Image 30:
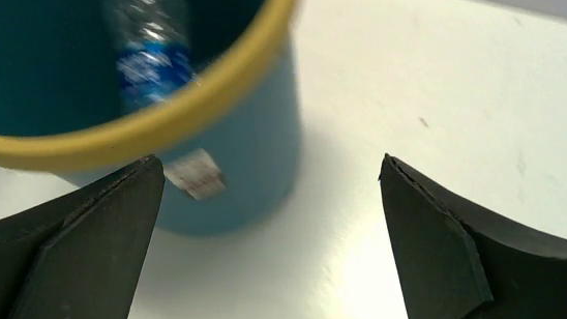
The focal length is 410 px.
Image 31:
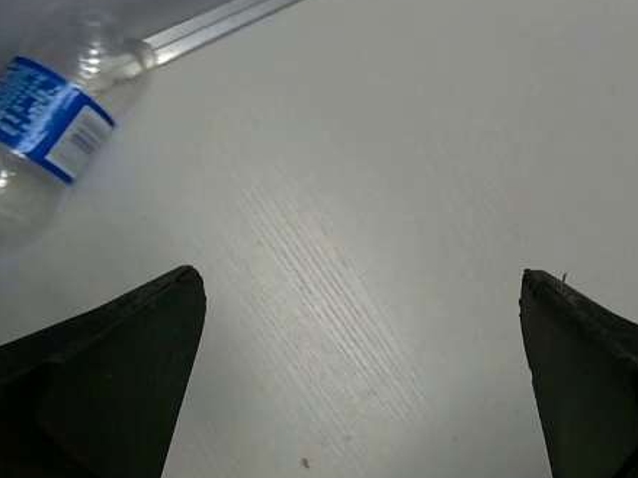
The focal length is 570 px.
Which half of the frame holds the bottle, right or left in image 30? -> Left.
